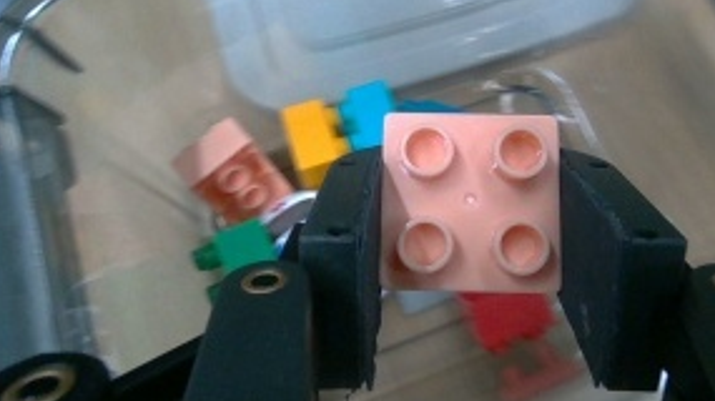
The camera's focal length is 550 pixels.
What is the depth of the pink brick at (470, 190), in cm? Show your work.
Actual span ≈ 3.4 cm
Opposite edges: (470, 116), (470, 289)
Apparent span = 289 - 116 = 173 px
Depth = focal length * actual span / apparent span = 550 * 3.4 / 173 = 10.8 cm
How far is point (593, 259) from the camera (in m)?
0.084
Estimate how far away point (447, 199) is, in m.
0.108
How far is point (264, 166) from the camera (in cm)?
23.9
